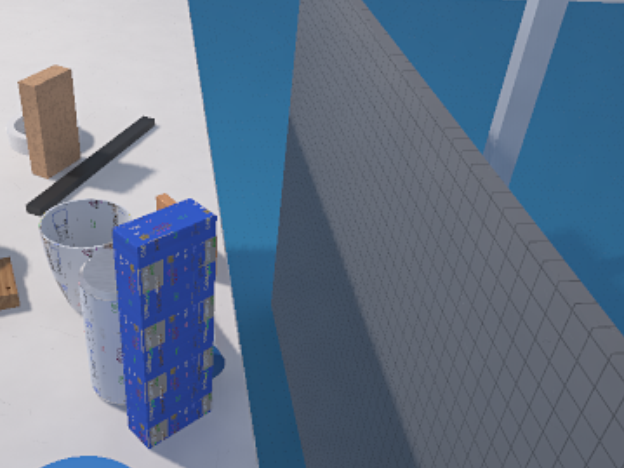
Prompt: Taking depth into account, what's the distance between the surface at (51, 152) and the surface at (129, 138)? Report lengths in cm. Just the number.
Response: 12.6

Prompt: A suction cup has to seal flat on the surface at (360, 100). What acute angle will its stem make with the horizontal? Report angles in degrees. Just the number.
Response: 0

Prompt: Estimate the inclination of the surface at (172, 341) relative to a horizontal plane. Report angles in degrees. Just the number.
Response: 90

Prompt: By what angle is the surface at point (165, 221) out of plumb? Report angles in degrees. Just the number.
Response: 90

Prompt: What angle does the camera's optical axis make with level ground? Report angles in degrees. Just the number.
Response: 33

